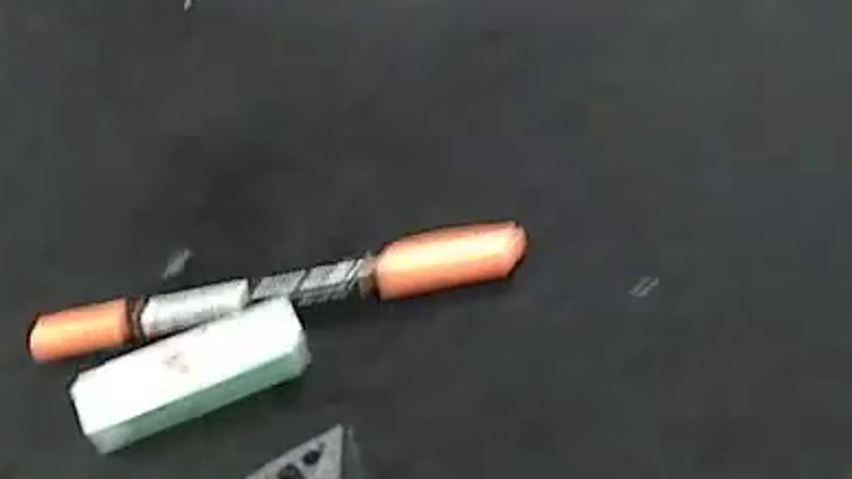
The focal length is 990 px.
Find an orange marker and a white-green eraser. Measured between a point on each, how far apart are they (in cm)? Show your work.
Orange marker: at (440, 258), depth ≈ 29.0 cm
White-green eraser: at (187, 376), depth ≈ 27.0 cm
Difference across the image ≈ 7.6 cm
Depth difference = 29.0 - 27.0 = 2.0 cm
Total distance = sqrt(difference across the image^2 + depth difference^2) = sqrt(7.6^2 + 2.0^2) = 7.9 cm
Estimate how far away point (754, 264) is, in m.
0.299
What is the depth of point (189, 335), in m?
0.276
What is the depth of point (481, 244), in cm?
29.1
